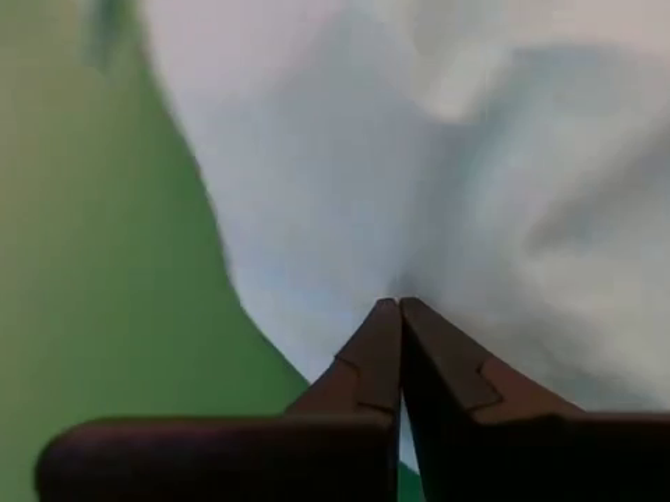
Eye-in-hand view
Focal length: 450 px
[INFO] closer: the spot at pixel (394,315) or the spot at pixel (74,176): The spot at pixel (394,315)
[INFO] spatial distance the spot at pixel (222,385) to the spot at pixel (74,176): 9.0 cm
[INFO] viewer distance to the spot at pixel (222,307): 14.1 cm
[INFO] depth to the spot at pixel (123,194): 15.5 cm
